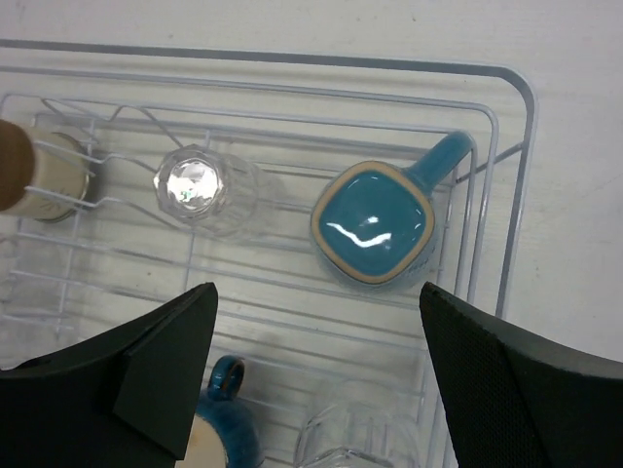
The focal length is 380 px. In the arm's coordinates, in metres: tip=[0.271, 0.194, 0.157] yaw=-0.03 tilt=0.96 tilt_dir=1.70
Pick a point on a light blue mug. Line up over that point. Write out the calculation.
Light blue mug: at (375, 224)
Where the gripper would land: (358, 275)
Gap right in the picture ≈ 0.022 m
Gap up in the picture ≈ 0.026 m
Picture right, in the arm's axes = (cos(yaw), sin(yaw)) = (cos(-0.03), sin(-0.03)) = (1.000, -0.030)
Picture up, in the arm's axes = (-sin(yaw), cos(yaw)) = (0.030, 1.000)
Move = gap right · picture right + gap up · picture up = 0.022 · (1.000, -0.030) + 0.026 · (0.030, 1.000) = (0.023, 0.025) m
Goal = tip + move = (0.271, 0.194) + (0.023, 0.025) = (0.294, 0.219) m
Distance to move = √(0.023² + 0.025²) = 0.034 m
Lined up before the move (within 0.02 m)? 0.034 ≥ 0.02, so no
